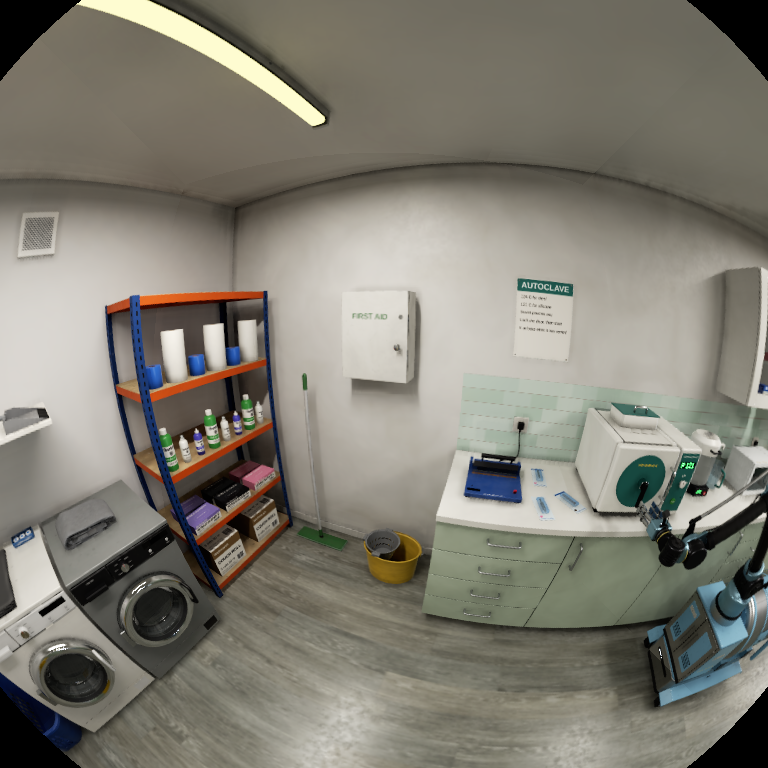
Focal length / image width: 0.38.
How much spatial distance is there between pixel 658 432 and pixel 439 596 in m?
1.33

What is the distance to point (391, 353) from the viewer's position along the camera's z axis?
4.788 feet

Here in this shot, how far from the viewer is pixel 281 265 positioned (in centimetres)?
172.5

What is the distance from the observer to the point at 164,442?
1115 millimetres

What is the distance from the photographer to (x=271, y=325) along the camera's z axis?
1859 millimetres

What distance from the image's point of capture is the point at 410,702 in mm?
809

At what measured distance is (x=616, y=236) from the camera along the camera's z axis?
103.4 centimetres

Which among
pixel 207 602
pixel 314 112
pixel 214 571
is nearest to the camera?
pixel 314 112

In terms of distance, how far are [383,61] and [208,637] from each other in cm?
269.0

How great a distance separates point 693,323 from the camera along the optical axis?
3.114 feet

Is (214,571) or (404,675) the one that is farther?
(214,571)

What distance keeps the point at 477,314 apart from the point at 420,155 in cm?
89.1

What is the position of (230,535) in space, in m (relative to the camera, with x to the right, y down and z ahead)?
(-0.980, 0.967, 1.533)

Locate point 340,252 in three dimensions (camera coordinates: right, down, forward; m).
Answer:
(-0.251, -0.758, 1.572)

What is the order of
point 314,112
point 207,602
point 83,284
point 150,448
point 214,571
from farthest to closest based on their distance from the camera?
point 214,571, point 150,448, point 207,602, point 83,284, point 314,112

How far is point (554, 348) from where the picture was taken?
51.34 inches

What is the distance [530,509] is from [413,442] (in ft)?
2.64

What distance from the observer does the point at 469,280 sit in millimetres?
1378

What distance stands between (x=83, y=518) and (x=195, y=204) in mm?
1926

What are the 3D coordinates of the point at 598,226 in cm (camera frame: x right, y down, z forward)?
(108.3, -79.5, 105.9)

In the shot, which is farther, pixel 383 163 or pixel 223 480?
pixel 223 480

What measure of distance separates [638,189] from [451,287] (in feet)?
4.13

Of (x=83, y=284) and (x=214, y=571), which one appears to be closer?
(x=83, y=284)
